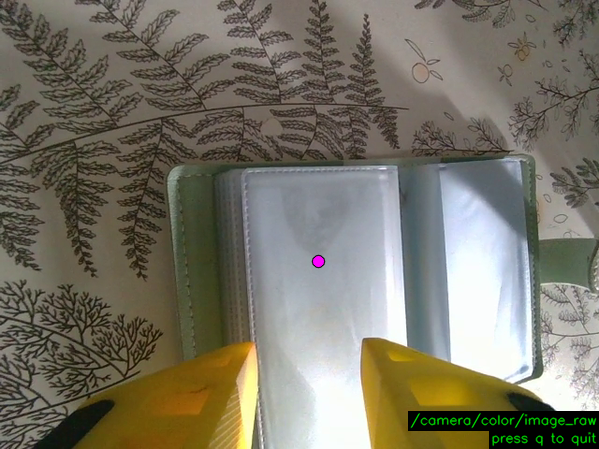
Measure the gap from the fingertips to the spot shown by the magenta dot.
3 cm
